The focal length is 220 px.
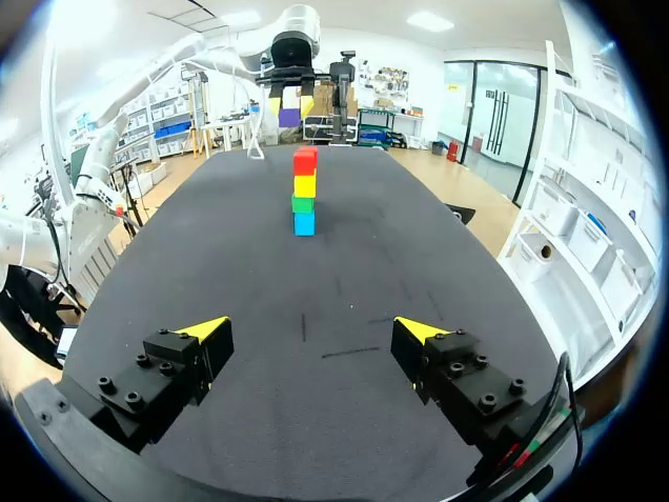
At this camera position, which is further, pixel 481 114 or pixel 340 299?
pixel 481 114

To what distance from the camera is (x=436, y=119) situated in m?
4.142

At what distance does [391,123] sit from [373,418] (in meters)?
4.939

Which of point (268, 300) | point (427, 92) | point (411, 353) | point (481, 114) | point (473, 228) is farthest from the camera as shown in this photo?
point (427, 92)

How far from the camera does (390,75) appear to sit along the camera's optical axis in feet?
11.480

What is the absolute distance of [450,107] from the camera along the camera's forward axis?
371.1 cm

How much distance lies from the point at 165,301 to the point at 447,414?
30.3cm

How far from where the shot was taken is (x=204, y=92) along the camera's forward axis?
2.936m

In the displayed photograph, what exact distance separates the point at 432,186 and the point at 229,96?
392.2 centimetres

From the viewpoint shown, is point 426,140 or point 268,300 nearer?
point 268,300

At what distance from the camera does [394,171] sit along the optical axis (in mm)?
624

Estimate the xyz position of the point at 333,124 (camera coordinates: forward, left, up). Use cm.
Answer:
(250.0, -1.3, 159.8)

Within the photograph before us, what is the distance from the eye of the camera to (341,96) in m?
2.196

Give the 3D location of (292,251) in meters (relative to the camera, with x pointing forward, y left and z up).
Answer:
(0.318, 0.060, 0.000)

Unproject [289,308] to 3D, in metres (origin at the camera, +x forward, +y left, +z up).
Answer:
(0.240, 0.049, -0.065)

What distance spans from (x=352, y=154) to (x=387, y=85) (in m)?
4.420

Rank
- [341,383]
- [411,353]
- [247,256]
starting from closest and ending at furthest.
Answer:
[411,353] → [341,383] → [247,256]

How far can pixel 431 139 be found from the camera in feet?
14.592

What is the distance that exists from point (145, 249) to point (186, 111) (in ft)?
15.094

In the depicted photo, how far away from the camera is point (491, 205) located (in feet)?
8.125

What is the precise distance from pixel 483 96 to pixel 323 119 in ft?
10.747

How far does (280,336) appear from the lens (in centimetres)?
21.2

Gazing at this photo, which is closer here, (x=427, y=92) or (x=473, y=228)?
(x=473, y=228)
